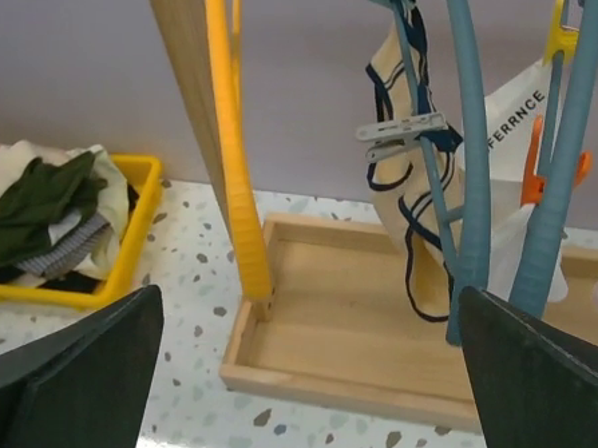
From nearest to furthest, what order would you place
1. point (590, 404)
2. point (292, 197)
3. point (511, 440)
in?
point (590, 404), point (511, 440), point (292, 197)

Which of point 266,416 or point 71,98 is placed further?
point 71,98

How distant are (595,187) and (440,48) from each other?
0.297 meters

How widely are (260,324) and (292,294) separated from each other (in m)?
0.060

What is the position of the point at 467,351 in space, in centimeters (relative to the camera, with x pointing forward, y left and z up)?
(13.9, -4.5, -3.4)

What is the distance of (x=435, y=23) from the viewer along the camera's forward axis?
20.85 inches

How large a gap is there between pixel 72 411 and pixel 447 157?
0.273 metres

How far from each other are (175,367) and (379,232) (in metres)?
0.322

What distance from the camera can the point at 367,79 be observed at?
61.1 cm

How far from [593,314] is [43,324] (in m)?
0.737

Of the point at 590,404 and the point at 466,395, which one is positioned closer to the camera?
the point at 590,404

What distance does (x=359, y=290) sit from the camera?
713 mm

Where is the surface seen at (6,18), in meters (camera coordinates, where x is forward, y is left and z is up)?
(0.667, 0.366, 0.257)

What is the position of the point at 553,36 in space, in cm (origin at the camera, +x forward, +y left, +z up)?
(34.4, -16.8, 12.4)

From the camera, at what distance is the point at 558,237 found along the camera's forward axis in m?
0.210

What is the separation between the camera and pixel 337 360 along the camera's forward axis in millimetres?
661

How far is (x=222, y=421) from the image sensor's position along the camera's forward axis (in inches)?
25.10

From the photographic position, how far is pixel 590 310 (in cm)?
66.1

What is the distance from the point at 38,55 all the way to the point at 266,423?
0.563 metres

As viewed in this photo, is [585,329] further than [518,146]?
Yes

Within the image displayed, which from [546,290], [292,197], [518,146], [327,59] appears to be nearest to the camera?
[546,290]

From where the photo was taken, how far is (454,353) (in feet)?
2.133

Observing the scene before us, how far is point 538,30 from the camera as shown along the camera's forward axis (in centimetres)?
51.1
